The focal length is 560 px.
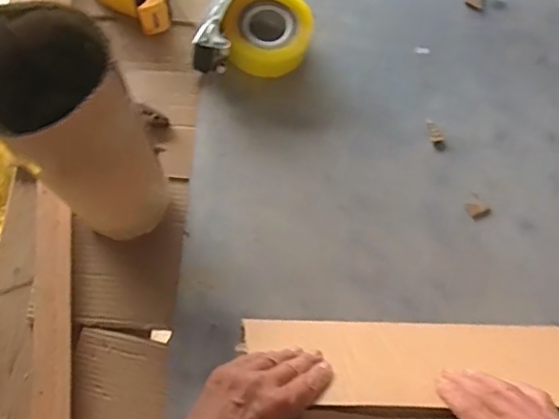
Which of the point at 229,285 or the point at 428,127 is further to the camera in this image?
the point at 428,127

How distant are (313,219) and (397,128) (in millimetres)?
179

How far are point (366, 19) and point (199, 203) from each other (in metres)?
0.379

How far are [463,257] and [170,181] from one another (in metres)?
0.390

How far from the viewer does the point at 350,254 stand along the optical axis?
28.33 inches

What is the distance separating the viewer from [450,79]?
32.07 inches

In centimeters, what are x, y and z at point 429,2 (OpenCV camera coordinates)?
(22.8, -31.5, 84.9)

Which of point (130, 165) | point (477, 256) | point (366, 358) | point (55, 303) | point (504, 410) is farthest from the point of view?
point (477, 256)

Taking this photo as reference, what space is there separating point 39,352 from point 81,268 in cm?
10.9

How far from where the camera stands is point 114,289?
27.18 inches

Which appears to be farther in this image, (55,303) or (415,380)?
(55,303)

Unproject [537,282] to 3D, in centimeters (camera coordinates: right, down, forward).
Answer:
(32.3, 9.1, 72.9)

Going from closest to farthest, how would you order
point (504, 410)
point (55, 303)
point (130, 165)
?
1. point (504, 410)
2. point (130, 165)
3. point (55, 303)

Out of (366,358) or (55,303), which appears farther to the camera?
(55,303)

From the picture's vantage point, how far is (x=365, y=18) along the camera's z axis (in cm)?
83.2

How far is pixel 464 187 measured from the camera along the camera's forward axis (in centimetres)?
76.9

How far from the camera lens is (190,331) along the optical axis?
0.685m

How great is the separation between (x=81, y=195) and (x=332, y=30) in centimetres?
47.5

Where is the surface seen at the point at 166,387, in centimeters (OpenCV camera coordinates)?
(-13.3, 20.7, 65.4)

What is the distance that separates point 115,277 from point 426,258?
39.6cm

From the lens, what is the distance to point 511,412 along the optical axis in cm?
47.4

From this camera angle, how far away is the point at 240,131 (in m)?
0.763

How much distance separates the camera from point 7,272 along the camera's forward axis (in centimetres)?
68.6
